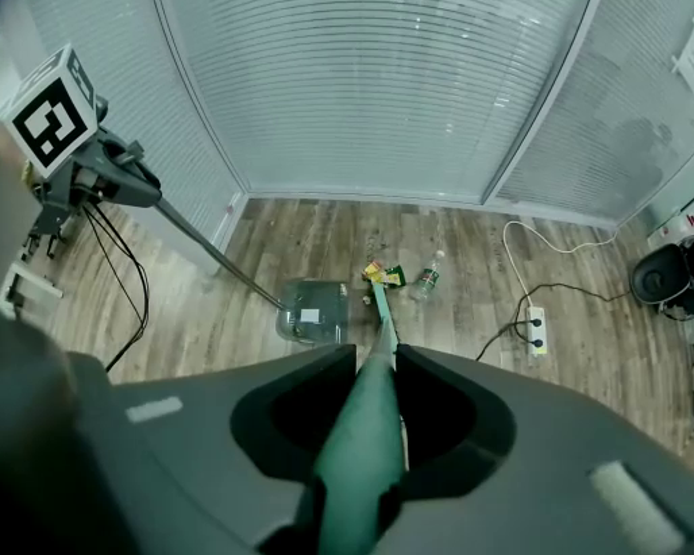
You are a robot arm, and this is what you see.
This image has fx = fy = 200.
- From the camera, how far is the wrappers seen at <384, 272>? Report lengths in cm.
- 77.6 centimetres
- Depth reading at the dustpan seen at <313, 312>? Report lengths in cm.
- 74.8 centimetres
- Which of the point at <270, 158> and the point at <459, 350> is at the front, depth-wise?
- The point at <459, 350>
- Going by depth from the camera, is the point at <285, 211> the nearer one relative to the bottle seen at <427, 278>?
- Nope
